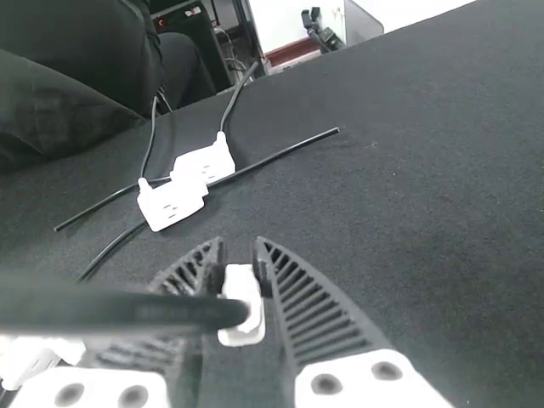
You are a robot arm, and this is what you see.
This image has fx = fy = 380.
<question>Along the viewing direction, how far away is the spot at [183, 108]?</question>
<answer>Looks like 43.7 centimeters.</answer>
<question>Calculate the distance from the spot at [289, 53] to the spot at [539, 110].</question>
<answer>Around 122.6 centimeters.</answer>
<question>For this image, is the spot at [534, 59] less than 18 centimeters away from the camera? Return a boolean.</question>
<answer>False</answer>
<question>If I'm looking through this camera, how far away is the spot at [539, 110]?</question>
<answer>About 29.0 centimeters.</answer>
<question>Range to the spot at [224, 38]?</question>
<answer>The spot at [224, 38] sits about 161.4 centimeters away.</answer>
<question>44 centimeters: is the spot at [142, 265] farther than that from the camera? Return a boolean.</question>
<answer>False</answer>
